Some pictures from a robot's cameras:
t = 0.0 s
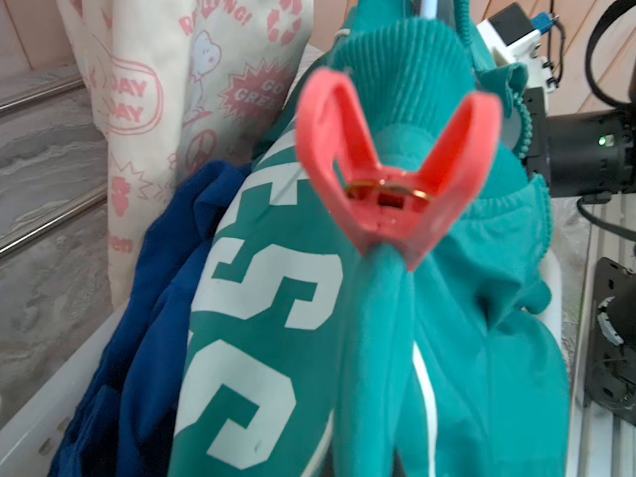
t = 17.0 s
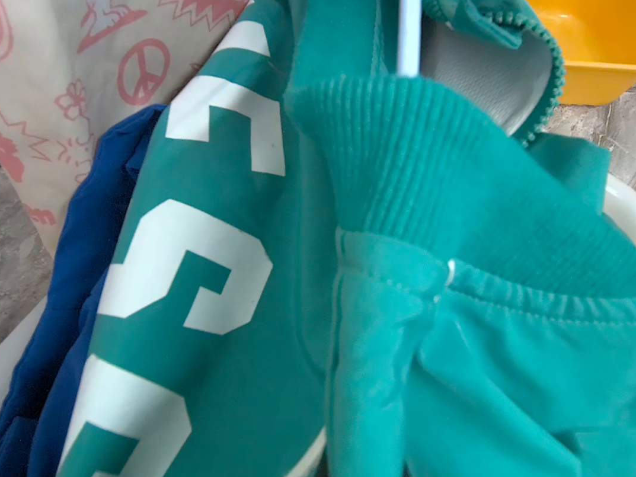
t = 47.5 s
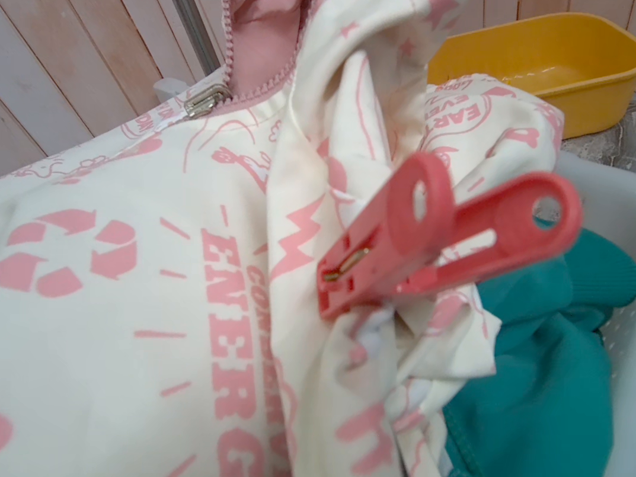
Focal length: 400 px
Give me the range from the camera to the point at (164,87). 61.0 cm
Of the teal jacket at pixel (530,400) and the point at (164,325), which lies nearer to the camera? The point at (164,325)
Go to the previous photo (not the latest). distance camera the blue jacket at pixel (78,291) 17.4 cm
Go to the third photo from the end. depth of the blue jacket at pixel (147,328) 23.1 cm
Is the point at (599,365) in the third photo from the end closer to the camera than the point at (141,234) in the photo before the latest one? No
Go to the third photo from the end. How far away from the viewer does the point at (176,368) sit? 20.9 cm
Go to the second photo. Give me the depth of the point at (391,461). 7.3 cm
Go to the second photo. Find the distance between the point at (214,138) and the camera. 15.0 cm
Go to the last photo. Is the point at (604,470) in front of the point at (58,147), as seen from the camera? Yes
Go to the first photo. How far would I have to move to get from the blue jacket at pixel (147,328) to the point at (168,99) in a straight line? 11.5 cm
